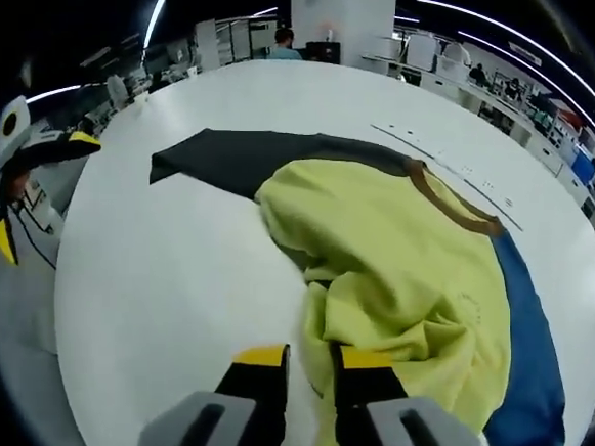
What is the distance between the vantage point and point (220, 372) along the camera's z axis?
10.7 cm

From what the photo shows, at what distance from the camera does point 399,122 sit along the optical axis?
348mm

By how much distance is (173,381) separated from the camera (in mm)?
100

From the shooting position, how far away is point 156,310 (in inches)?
5.29

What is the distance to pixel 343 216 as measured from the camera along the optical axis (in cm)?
16.5

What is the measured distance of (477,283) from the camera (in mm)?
131

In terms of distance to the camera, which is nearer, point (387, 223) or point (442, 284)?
point (442, 284)

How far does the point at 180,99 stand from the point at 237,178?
2.043 ft

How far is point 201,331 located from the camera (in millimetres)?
125

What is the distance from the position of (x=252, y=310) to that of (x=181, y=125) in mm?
428

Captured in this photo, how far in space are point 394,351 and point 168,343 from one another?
153mm

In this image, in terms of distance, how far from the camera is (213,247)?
173 millimetres

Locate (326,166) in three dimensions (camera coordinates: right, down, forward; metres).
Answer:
(0.029, -0.060, 0.220)

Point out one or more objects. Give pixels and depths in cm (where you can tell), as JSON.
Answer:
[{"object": "thin white strip", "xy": [451, 171], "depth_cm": 24.9}, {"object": "brown collar", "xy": [451, 202], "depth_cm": 19.5}, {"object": "table", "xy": [164, 278], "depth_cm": 15.3}, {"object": "blue sleeve", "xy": [533, 329]}, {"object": "shirt", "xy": [399, 278], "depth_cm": 12.1}]

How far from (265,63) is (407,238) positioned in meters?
1.30

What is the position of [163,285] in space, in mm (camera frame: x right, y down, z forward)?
(-112, 49, 149)

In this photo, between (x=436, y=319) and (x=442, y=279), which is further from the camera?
(x=442, y=279)

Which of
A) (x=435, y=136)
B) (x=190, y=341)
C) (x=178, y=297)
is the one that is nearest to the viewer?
(x=190, y=341)
